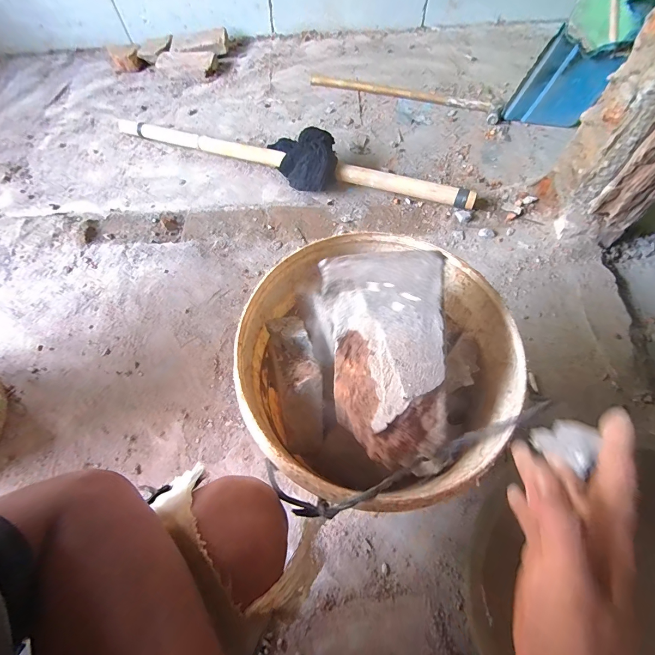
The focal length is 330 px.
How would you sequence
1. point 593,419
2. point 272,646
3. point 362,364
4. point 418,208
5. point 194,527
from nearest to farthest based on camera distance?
point 194,527 → point 362,364 → point 272,646 → point 593,419 → point 418,208

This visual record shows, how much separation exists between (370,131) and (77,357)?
3.399 ft

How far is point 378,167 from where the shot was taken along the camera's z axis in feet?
3.272

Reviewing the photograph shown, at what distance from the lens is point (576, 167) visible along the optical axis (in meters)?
0.742

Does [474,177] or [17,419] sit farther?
[474,177]

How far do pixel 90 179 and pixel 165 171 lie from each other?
0.223m

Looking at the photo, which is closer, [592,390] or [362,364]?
[362,364]

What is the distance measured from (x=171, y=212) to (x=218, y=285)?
295mm

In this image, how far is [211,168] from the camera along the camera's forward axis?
3.355 ft

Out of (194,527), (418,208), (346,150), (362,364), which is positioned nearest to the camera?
(194,527)

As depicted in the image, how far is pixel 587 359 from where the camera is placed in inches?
26.93

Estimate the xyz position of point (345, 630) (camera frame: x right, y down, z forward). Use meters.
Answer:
(0.028, 0.478, 0.521)

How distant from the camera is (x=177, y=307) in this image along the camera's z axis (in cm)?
76.4

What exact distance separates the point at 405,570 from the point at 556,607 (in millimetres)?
478

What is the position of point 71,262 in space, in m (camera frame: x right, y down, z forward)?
(-0.634, -0.160, 0.820)

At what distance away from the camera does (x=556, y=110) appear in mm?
1003

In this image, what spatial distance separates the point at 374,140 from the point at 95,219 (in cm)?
84.4

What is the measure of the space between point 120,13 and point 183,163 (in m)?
0.796

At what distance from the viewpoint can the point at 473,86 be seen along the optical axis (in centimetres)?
114.5

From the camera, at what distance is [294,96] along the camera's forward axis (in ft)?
3.821

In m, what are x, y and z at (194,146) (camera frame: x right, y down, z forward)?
(-0.411, -0.562, 1.026)

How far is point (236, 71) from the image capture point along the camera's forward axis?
1.239 metres
